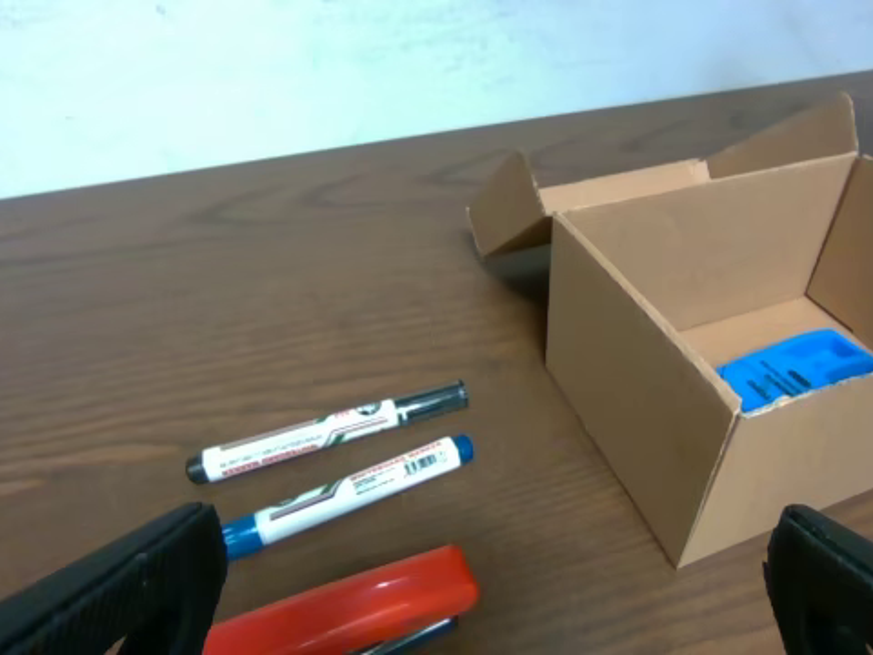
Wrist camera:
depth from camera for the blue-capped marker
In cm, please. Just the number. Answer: 27.7
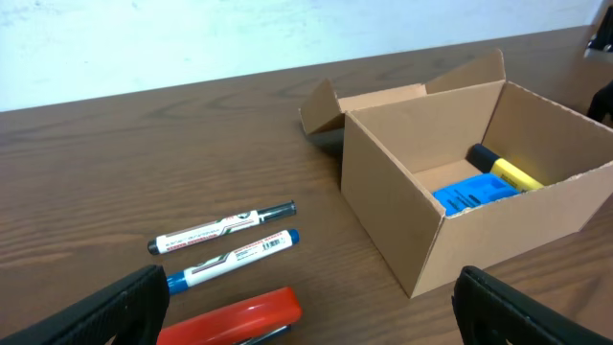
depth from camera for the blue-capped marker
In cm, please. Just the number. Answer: 27.7
